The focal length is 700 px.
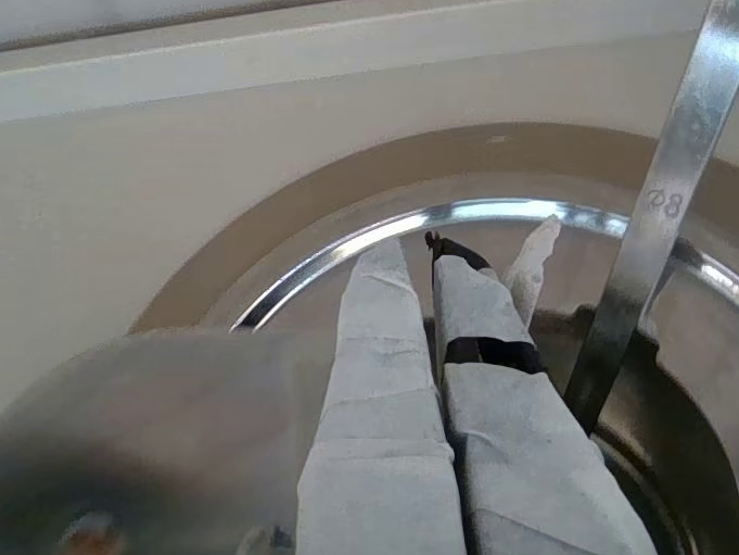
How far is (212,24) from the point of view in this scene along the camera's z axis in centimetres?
32.8

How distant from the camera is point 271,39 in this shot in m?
0.322

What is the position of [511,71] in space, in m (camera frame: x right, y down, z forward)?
(0.065, -0.093, 0.319)

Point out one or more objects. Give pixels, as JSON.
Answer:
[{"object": "diagonal strip", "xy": [691, 140]}]

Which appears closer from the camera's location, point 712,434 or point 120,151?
point 712,434

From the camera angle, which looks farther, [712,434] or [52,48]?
[52,48]

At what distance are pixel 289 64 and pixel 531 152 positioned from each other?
0.122m

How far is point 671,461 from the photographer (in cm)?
23.2

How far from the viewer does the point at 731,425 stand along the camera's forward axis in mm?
234

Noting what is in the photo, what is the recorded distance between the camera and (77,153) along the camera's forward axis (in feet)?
1.105

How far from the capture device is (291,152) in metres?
0.316

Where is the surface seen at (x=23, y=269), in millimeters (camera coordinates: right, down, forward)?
(-153, -3, 307)

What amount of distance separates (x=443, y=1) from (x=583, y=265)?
5.30 inches

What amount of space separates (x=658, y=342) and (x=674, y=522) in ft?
0.211

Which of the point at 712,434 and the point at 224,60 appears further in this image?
the point at 224,60

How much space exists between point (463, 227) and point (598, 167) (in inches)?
2.32

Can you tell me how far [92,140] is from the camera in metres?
0.339

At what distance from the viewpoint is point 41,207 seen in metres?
0.323
